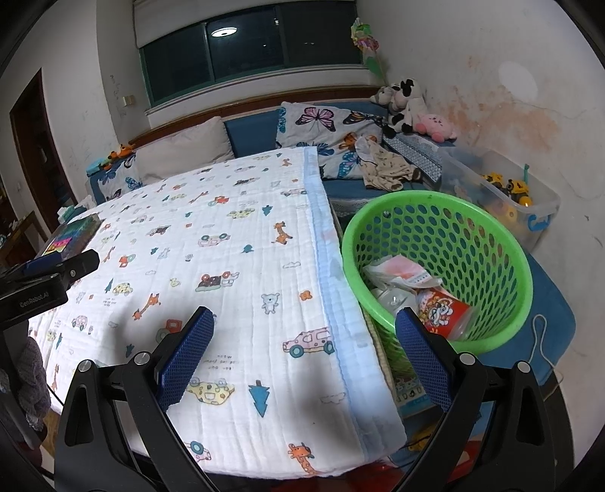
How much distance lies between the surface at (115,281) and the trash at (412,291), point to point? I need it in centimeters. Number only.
45.8
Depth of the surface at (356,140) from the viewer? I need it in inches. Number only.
43.9
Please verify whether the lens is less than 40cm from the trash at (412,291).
Yes.
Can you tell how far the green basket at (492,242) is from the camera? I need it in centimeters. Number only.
27.9
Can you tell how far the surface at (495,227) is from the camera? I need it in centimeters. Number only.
27.1
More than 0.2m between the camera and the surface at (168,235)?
Yes.
